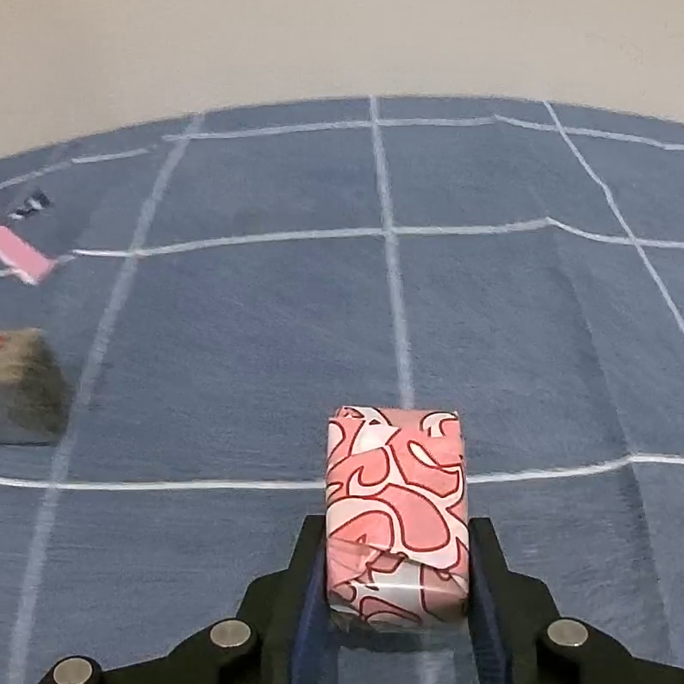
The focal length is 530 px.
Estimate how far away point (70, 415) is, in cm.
17.4
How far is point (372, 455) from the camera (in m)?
0.117
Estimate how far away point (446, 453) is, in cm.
11.8
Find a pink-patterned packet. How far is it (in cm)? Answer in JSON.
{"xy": [396, 515], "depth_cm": 10.8}
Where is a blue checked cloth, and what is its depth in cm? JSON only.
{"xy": [571, 347], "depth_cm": 19.4}
